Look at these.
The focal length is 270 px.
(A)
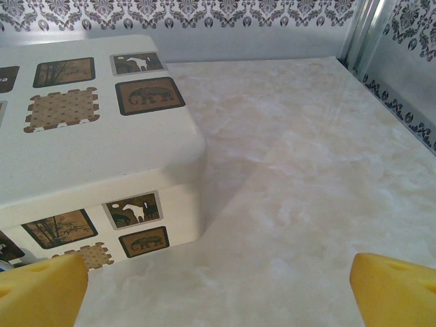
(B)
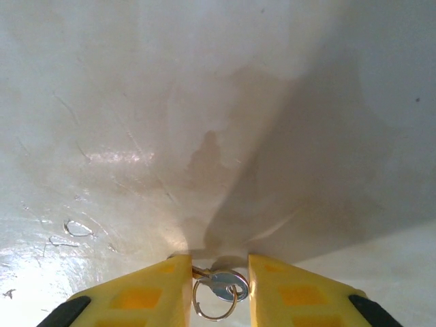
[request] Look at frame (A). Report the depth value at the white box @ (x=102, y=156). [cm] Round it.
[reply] It's about 13 cm away.
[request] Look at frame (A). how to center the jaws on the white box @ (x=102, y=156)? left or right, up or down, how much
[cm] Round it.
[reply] I'd say 6 cm left and 2 cm up.
